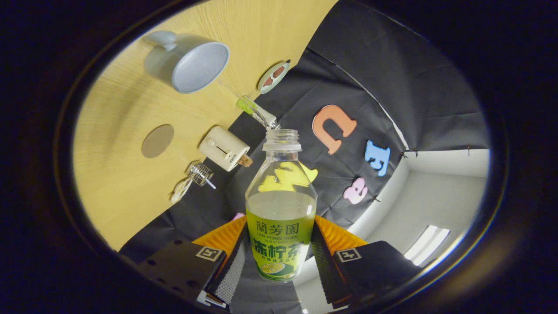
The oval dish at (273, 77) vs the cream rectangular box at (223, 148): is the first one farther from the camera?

Yes.

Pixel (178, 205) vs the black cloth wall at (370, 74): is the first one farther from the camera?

Yes.

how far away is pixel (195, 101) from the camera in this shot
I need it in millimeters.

About 318 millimeters.

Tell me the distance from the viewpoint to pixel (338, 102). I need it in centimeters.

About 80.5 centimeters.

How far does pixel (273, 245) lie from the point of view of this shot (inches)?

About 3.7 inches.

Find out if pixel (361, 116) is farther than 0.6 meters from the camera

Yes.

